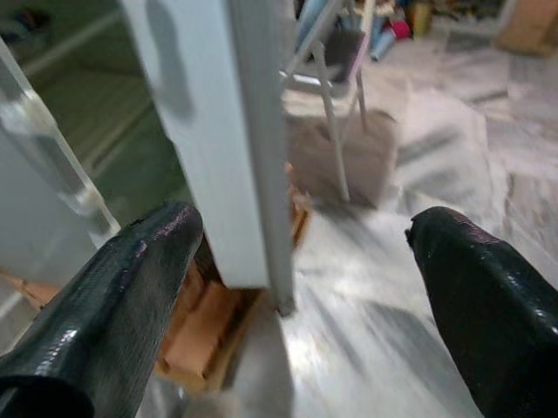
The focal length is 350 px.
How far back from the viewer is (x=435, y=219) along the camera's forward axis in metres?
0.094

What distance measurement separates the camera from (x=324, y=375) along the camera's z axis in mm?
802

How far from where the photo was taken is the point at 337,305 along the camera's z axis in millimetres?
906

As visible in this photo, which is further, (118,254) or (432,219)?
(432,219)

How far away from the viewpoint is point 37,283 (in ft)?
2.492

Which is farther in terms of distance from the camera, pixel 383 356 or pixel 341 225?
pixel 341 225

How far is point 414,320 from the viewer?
874 millimetres

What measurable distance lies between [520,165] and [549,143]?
19.9cm

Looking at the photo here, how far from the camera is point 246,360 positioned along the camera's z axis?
82.9 centimetres

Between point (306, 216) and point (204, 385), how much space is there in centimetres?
54.9

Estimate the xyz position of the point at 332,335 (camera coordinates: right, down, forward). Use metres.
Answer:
(0.135, 0.320, 0.857)

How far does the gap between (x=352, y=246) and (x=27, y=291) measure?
0.825 m

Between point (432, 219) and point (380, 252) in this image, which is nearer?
point (432, 219)

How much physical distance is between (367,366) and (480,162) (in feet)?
2.832

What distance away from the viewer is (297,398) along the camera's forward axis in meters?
0.775

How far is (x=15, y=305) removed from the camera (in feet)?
2.828

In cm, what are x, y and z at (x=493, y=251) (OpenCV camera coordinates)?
(4.5, 1.0, 7.2)

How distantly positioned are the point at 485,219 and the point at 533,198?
0.660 ft

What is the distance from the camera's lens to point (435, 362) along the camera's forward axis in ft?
2.654

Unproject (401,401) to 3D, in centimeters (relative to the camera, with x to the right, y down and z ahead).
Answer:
(27.1, 43.0, 76.1)

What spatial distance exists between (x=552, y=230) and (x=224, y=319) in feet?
3.219

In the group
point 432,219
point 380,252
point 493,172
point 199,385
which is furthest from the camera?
point 493,172

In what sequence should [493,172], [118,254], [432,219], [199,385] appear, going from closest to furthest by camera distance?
[118,254] < [432,219] < [199,385] < [493,172]
